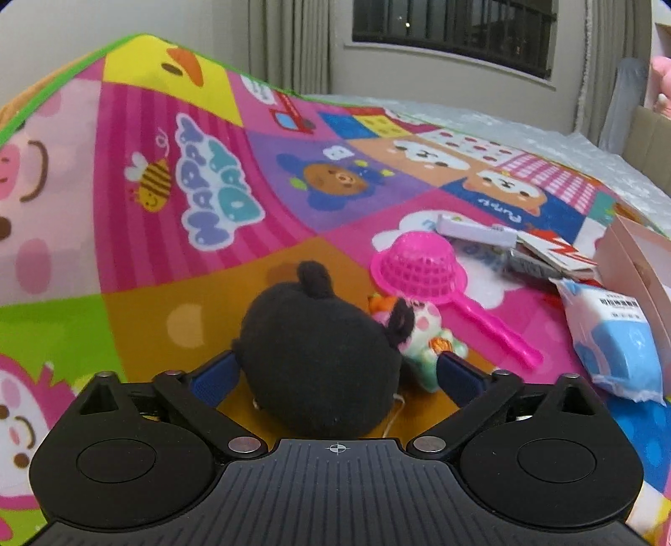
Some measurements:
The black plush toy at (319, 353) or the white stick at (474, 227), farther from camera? The white stick
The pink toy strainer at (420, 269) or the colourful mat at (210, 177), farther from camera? The colourful mat
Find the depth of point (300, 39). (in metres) 1.446 m
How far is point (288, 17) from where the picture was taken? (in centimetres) 135.5 cm
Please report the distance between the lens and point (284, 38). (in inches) 57.0 in
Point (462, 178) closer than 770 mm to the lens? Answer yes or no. Yes
